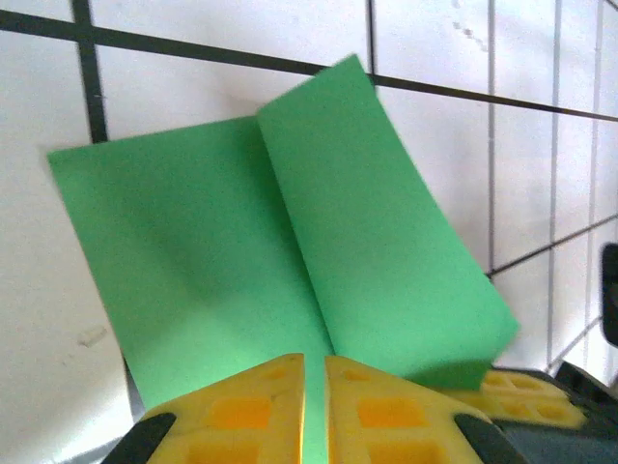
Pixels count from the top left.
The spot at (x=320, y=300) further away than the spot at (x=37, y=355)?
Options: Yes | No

Yes

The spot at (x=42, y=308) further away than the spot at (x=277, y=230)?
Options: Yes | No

No

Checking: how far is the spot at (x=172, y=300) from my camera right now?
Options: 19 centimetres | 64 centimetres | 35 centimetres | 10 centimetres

10 centimetres

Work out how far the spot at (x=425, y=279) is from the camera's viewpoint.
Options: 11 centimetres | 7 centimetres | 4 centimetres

11 centimetres

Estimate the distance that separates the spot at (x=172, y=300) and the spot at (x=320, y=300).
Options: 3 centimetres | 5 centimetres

5 centimetres

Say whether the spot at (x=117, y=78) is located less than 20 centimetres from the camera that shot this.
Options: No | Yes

Yes

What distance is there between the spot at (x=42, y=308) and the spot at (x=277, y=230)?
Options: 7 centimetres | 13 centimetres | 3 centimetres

7 centimetres

